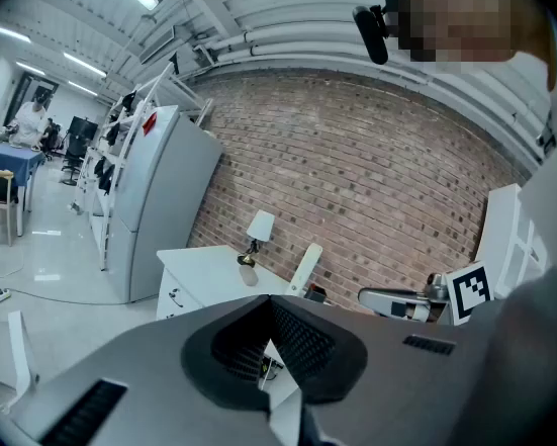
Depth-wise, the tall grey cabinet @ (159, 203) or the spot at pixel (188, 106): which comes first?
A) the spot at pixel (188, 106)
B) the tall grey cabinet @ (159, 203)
B
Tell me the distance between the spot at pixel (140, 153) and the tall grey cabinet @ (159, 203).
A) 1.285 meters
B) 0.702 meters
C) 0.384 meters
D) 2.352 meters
C
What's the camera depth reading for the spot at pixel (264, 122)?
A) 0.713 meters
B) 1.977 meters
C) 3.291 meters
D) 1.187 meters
D
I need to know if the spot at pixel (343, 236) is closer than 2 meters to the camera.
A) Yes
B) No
A
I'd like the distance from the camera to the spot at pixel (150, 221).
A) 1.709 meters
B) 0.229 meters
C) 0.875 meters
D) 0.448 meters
C
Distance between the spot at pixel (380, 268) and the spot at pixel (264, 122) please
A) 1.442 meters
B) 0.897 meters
A
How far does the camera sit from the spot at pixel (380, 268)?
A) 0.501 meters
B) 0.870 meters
B
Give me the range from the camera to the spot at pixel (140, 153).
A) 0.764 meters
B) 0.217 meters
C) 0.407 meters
A
